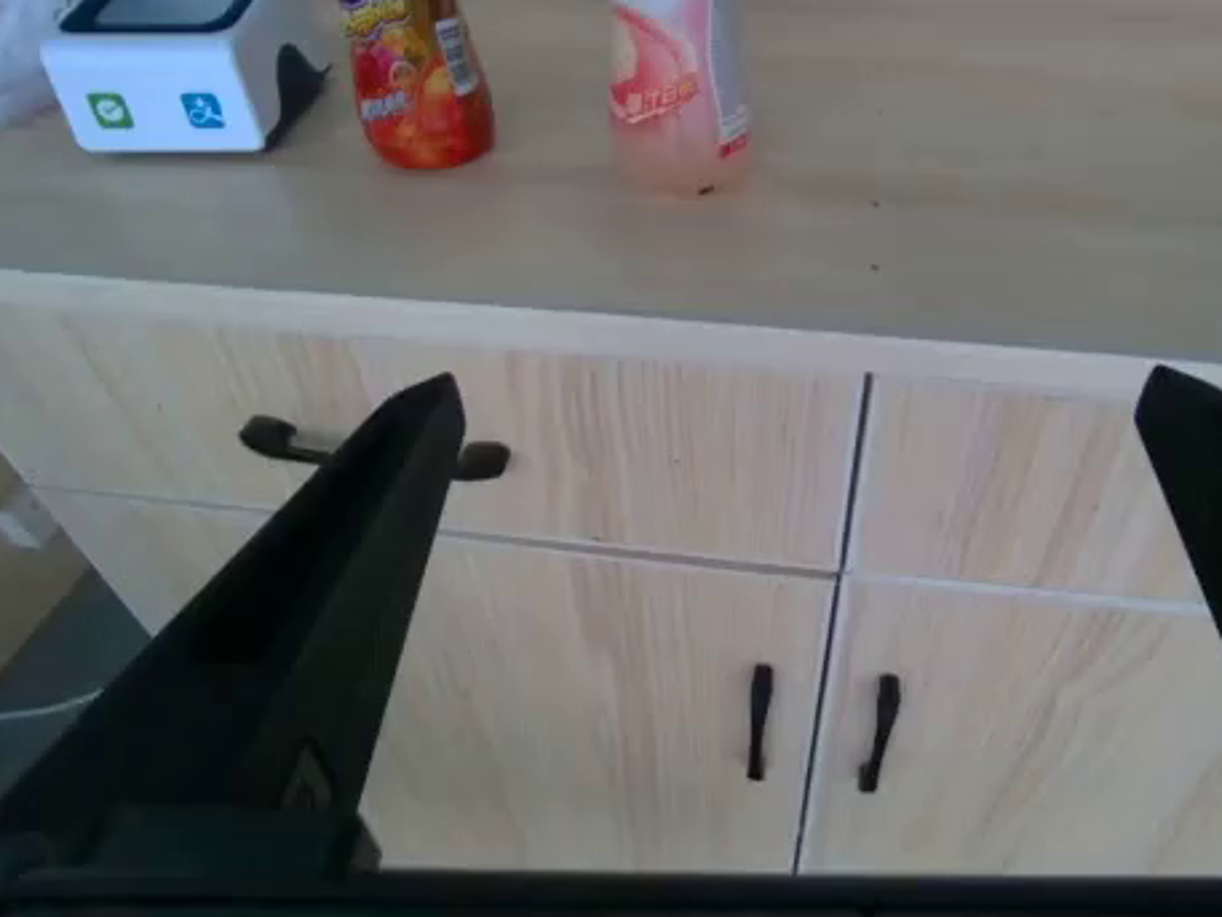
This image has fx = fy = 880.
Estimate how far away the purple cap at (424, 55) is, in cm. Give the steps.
Real size ≈ 5.5 cm
Opposite edges: (352, 68), (471, 48)
Size in the image = √((471 - 352)² + (68 - 48)²) = 121 px
Depth = focal length × real size / size in the image = 880 × 5.5 / 121 = 40.0 cm
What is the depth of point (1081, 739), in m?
0.524
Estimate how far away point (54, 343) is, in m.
0.399
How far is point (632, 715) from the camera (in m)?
0.562
